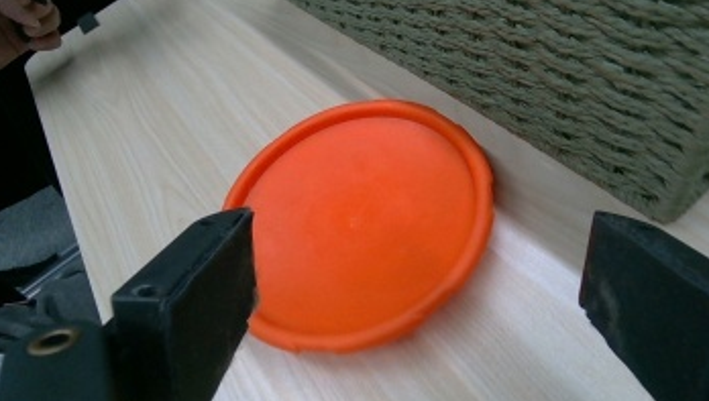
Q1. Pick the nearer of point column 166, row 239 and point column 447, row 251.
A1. I'd say point column 447, row 251.

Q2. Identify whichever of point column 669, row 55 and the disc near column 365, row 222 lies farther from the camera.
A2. I'd go with the disc near column 365, row 222.

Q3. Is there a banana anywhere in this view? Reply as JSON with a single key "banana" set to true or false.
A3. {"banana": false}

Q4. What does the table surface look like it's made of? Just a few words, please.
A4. Pale wood or wood-effect laminate

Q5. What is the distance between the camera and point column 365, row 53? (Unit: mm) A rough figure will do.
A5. Looks like 330 millimetres.

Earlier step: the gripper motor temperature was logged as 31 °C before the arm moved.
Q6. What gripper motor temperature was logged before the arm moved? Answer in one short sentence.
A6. The gripper motor temperature was logged as 31 °C.

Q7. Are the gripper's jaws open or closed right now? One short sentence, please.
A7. The gripper's jaws are open.

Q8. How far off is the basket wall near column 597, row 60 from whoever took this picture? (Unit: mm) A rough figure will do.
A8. 161 millimetres or so.

